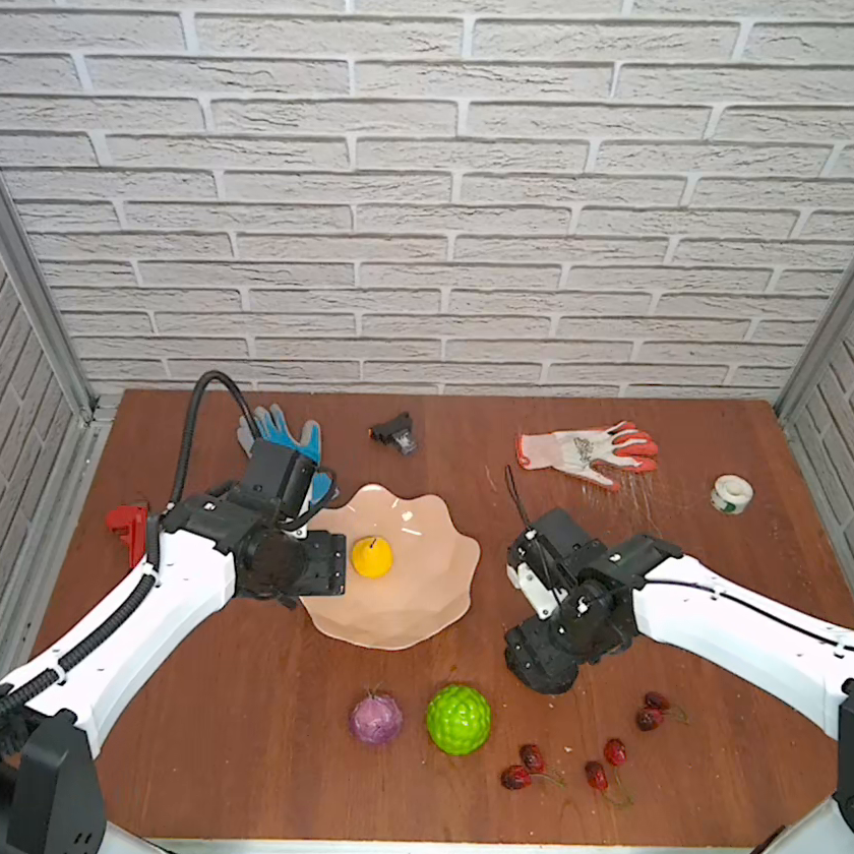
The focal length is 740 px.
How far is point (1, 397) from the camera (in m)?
1.029
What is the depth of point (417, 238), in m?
1.056
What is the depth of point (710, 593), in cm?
57.5
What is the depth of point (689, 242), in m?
1.062
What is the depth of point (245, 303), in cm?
113.7
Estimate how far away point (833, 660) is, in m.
0.494
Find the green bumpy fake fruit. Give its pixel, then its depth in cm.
(459, 718), 83.2 cm
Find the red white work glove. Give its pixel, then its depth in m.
(580, 453), 1.179 m
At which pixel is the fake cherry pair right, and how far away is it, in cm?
(654, 706), 89.6 cm
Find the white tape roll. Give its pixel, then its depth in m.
(730, 492), 1.110 m
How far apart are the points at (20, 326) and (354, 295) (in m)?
0.492
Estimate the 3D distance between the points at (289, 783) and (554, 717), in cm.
32.9
